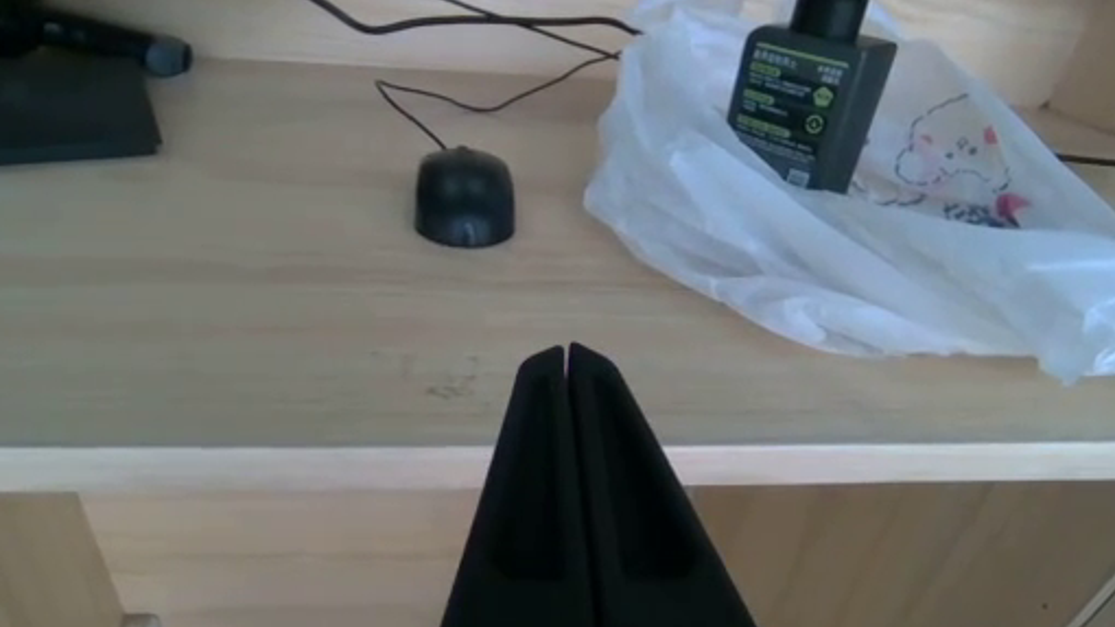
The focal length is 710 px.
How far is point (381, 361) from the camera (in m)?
0.265
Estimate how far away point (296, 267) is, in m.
0.316
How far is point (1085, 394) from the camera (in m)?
0.276
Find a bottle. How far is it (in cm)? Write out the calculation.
Location: (814, 68)
Opposite edges: (741, 58), (878, 105)
Apparent size = sqrt((878 - 741)^2 + (105 - 58)^2) = 145 px
Physical size ≈ 6.8 cm
Distance = focal length * physical size / apparent size = 710 * 6.8 / 145 = 33.3 cm
